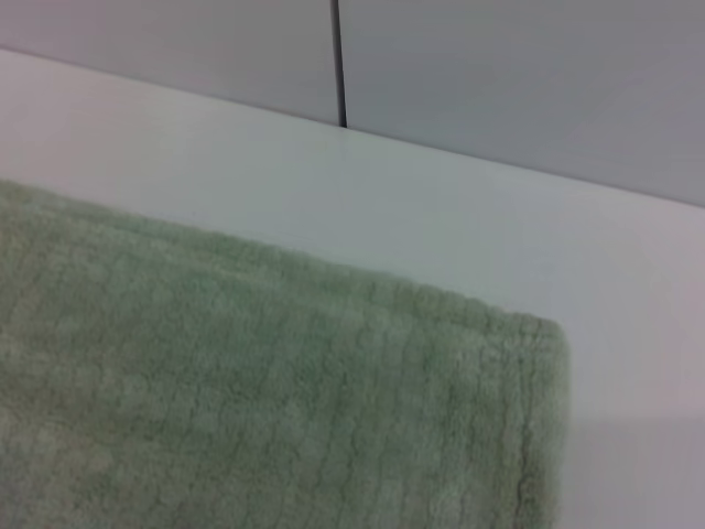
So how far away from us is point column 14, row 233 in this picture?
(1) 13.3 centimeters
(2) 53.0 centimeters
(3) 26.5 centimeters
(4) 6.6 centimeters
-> 3
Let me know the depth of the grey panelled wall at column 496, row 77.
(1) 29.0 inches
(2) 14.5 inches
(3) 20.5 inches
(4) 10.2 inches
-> 4
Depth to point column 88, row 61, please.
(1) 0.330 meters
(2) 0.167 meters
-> 1
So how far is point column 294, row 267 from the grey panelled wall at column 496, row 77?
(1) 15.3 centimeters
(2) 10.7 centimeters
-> 2
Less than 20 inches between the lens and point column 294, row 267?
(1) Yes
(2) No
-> 1
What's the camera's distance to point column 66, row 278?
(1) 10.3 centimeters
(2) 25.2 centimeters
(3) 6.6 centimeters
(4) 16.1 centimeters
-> 2
